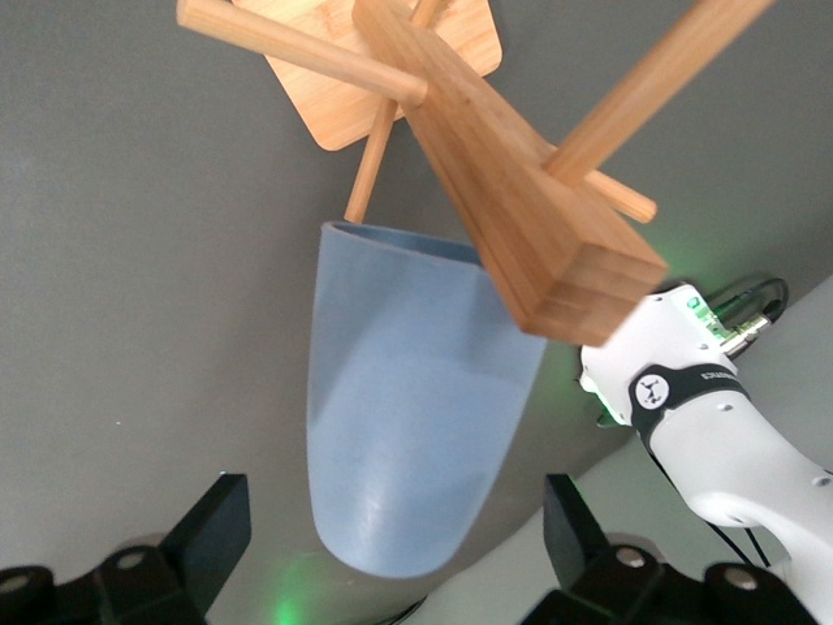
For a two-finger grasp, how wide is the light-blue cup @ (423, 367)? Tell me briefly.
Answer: I'd put it at 7 cm.
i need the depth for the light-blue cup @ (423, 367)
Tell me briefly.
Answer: Roughly 14 cm from the viewpoint.
